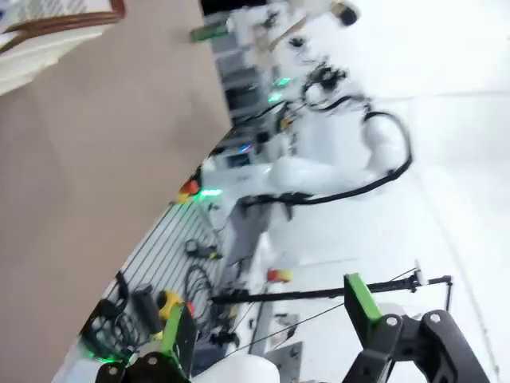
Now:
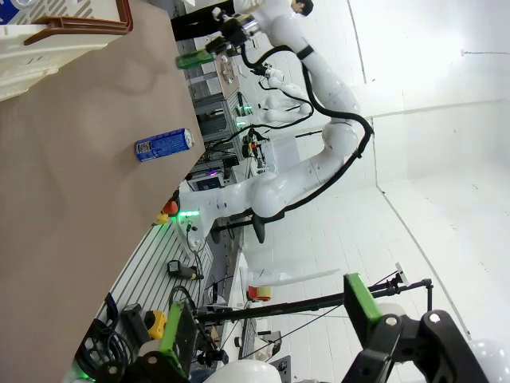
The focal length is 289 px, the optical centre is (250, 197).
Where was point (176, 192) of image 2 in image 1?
[198, 171]
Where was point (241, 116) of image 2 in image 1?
[274, 91]
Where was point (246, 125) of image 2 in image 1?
[280, 100]
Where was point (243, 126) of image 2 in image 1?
[276, 101]
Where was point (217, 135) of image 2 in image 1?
[250, 109]
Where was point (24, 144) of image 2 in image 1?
[28, 134]
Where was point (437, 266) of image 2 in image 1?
[464, 259]
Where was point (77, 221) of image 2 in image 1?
[85, 207]
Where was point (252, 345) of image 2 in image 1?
[266, 328]
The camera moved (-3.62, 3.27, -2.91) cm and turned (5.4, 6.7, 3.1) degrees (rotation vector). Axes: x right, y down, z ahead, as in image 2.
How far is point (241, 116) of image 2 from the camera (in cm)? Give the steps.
Match in image 1: (274, 91)
Lens distortion: too large to triangulate
Depth by eye: about 265.6 cm
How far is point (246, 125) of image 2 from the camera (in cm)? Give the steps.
Match in image 1: (280, 100)
Lens distortion: small
With the camera's turn undone = (280, 100) rotated by (-5.4, -6.7, -3.1) degrees = (241, 129)
Disparity in x = 241 - 246 = -5 px, too small to triangulate
Depth by eye: about 265.2 cm
